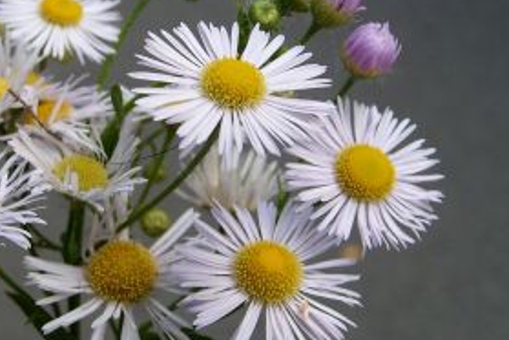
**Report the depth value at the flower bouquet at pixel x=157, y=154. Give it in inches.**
The camera is 5.0 inches from the flower bouquet at pixel x=157, y=154.

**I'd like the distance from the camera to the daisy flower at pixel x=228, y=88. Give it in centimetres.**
About 12.8 centimetres.

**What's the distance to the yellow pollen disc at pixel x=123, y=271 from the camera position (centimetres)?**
Maybe 12.9 centimetres.

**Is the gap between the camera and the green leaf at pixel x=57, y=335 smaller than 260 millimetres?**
Yes

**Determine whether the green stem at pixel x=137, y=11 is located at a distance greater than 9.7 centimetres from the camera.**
Yes

